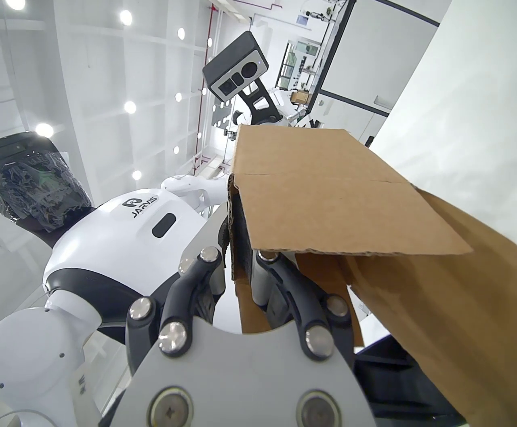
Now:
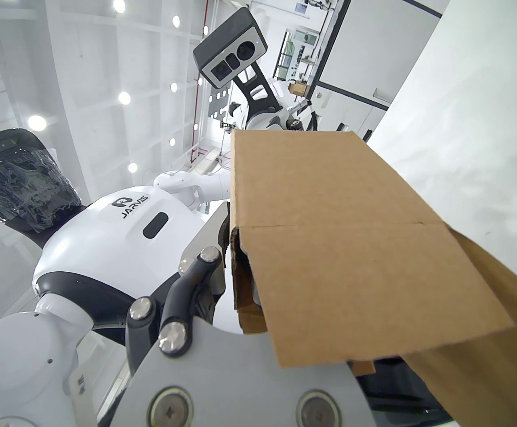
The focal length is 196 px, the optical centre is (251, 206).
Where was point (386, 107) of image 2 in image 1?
[386, 114]
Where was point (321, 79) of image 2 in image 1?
[323, 87]
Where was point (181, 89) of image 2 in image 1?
[185, 99]
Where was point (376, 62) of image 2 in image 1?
[376, 71]
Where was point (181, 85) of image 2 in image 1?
[186, 95]
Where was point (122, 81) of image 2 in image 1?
[128, 91]
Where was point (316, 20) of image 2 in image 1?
[317, 31]
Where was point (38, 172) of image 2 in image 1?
[51, 173]
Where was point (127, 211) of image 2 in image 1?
[137, 211]
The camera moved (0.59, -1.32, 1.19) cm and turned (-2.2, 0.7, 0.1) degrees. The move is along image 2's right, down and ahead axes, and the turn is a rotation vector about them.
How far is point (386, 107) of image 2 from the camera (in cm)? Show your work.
Match in image 1: (386, 114)
Lens distortion: too large to triangulate
Estimated depth ~ 83.6 cm
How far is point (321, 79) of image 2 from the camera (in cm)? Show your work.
Match in image 1: (323, 87)
Lens distortion: small
Corrected for the turn = (323, 87) rotated by (2.2, -0.7, -0.1) degrees = (322, 77)
Disparity in y = 77 - 79 = -2 px, too small to triangulate
Estimated depth ~ 85.5 cm
